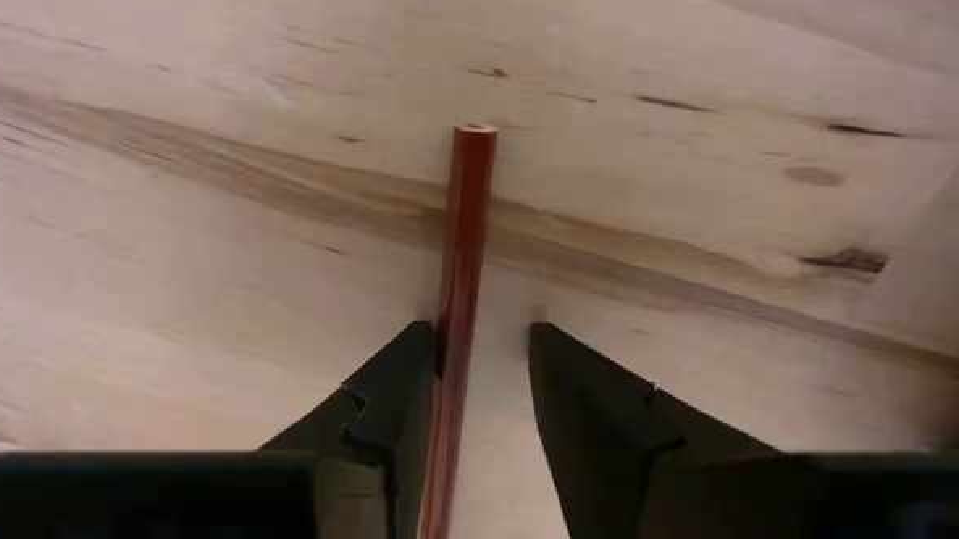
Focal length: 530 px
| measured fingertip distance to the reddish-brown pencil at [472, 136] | 0.047 m. |
